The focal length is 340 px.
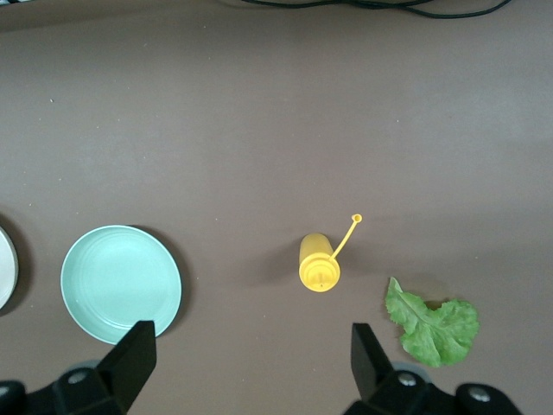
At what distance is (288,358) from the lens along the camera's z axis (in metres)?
0.553

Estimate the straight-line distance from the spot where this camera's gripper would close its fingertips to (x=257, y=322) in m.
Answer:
0.406

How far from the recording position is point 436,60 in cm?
49.0

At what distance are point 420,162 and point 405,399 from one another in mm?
467

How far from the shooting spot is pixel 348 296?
1.760ft

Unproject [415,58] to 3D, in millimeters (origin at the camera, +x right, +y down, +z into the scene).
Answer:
(202, -223, 491)

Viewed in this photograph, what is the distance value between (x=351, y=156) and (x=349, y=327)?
275 millimetres

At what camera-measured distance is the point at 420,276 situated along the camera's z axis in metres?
0.527

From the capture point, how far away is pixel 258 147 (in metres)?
0.519

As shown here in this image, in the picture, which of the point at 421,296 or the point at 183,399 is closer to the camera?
the point at 421,296

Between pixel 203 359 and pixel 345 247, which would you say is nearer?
pixel 345 247

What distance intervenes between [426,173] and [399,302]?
20.5 cm

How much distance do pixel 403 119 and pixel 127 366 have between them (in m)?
0.491

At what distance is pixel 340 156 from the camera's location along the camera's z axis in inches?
20.21

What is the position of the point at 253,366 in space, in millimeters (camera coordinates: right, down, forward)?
(-42, 264, 558)

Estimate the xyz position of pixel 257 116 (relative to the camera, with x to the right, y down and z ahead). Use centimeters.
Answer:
(-3.2, -14.2, 51.4)

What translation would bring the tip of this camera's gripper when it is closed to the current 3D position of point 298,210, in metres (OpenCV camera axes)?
(0.042, -0.057, 0.362)

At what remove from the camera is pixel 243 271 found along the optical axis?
54.1cm

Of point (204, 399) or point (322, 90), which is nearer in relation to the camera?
point (322, 90)

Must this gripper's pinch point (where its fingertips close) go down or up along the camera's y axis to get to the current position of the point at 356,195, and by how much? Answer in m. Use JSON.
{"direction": "up", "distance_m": 0.080}

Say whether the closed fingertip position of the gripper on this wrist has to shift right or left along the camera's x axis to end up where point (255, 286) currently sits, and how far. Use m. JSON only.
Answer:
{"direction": "left", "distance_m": 0.027}

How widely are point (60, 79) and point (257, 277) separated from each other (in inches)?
17.48

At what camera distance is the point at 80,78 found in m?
0.524

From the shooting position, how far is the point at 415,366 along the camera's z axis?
544 millimetres

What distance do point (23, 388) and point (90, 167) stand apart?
48.9 centimetres
